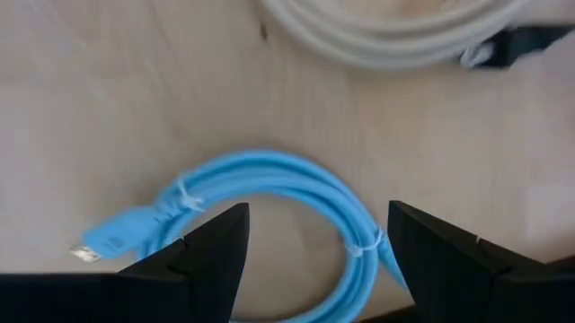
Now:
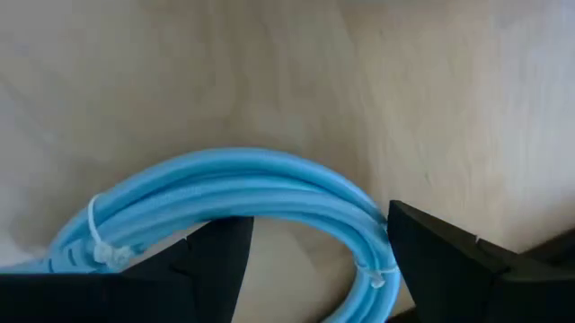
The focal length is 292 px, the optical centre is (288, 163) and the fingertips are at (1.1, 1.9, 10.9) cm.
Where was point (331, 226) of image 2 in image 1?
[327, 208]
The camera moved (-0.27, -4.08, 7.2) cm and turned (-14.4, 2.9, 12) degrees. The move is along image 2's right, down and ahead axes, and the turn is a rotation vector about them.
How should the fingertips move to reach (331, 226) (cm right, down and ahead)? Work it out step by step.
Match in image 1: (327, 208)
Lens distortion: small
With the camera's turn undone = (327, 208) rotated by (14.4, -2.9, -12) degrees = (313, 127)
Disparity in y = 127 - 226 = -99 px
Pixels from centre = 127 - 163 = -36 px
Depth = (focal length * move down - pixels from centre * move ahead) / disparity = (292 * (-4.08) - (-36) * 7.2) / (-99) = (-1191.36 - (-259.2)) / (-99) = -932.16 / (-99) = 9.4 cm
Right of the camera = (x - centre x) * depth / focal length = (331 - 288) * 9.4 / 292 = 1.4 cm
Down from the camera = (y - centre y) * depth / focal length = (226 - 163) * 9.4 / 292 = 2.0 cm
Offset = (right, down, depth) - fingertips = (1.4, 2.0, 9.4) - (1.1, 1.9, 10.9) = (0.3, 0.1, -1.5) cm
Between the fingers? yes
